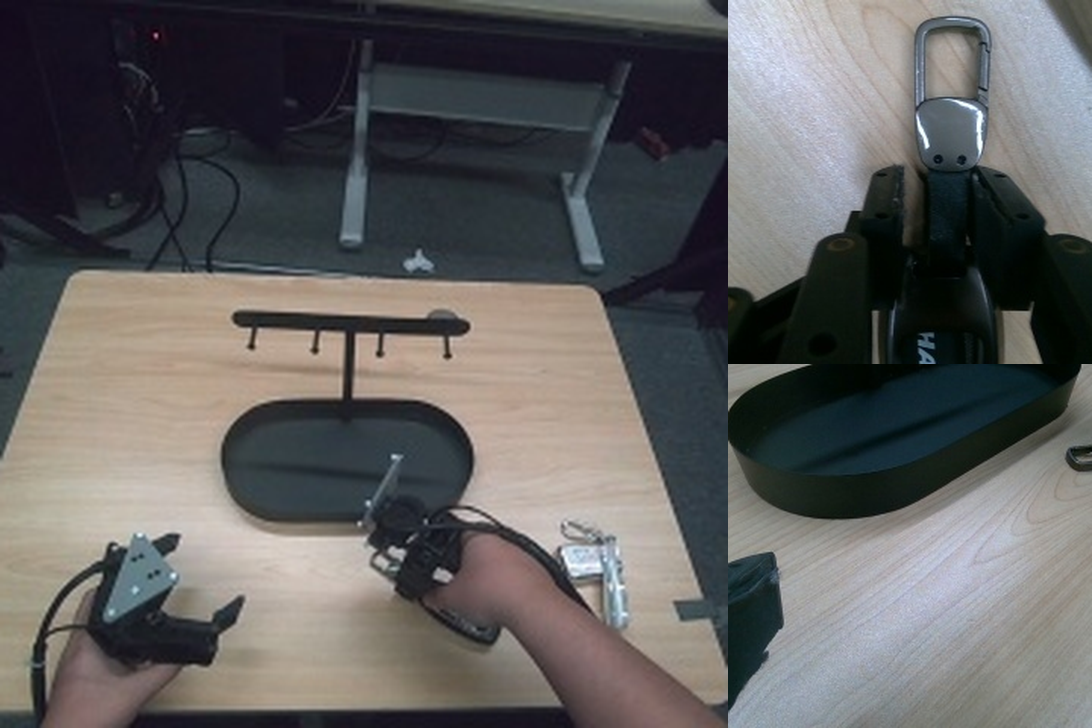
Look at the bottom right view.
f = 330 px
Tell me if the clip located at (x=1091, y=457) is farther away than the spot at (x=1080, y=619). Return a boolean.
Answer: True
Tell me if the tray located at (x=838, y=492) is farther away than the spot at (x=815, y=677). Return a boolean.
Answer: True
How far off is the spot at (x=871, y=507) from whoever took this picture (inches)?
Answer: 7.4 inches
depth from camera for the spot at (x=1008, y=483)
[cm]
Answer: 21.4 centimeters
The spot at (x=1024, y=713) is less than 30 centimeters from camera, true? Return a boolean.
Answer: True
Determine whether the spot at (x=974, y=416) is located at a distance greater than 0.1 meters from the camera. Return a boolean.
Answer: True
